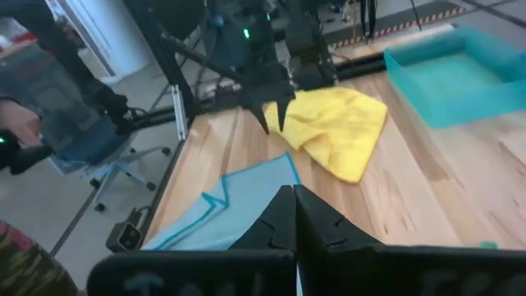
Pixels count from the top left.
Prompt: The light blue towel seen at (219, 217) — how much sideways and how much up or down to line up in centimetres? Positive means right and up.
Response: [-8.9, -22.4]

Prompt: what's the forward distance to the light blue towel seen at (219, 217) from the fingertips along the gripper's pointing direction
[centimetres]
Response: 30.8

